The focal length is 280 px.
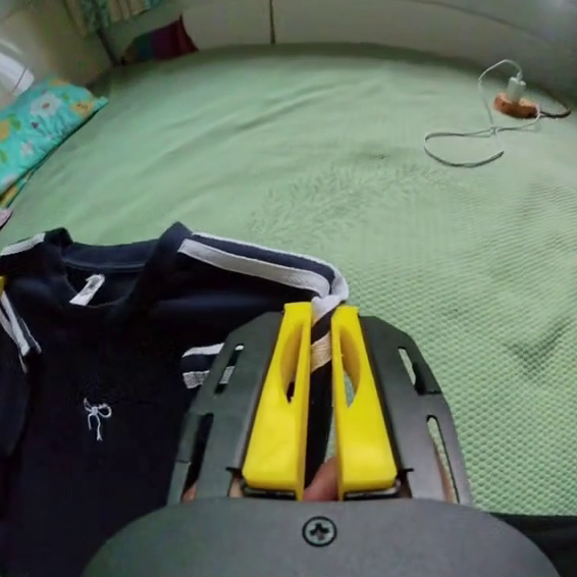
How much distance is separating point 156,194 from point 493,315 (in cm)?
48.4

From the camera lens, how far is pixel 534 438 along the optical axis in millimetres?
165

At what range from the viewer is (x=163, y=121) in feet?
1.904

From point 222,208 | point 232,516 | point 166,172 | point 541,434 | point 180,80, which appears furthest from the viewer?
point 180,80

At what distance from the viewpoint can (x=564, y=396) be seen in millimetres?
177

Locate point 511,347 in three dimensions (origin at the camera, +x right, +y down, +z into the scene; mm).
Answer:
(213, 53, 215)

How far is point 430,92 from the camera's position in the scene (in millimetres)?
525

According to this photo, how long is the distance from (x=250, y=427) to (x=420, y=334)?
215mm

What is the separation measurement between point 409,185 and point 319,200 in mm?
127

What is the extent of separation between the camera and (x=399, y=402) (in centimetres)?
7.0

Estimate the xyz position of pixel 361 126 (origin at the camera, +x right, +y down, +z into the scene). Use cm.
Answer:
(12.1, -29.1, 45.5)

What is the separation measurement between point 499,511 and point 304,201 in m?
0.393

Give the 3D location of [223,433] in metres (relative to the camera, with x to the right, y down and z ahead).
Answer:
(-0.018, 0.037, 0.067)

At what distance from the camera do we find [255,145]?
1.511ft

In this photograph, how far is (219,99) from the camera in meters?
0.604

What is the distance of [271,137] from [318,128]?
8.4 centimetres

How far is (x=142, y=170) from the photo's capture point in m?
0.468

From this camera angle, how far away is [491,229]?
0.969ft

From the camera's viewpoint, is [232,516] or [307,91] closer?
[232,516]

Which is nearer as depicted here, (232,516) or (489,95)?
(232,516)

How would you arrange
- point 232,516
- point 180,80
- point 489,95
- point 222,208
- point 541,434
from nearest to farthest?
point 232,516 → point 541,434 → point 222,208 → point 489,95 → point 180,80

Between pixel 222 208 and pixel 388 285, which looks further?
pixel 222 208

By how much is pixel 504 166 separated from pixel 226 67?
83.6 cm
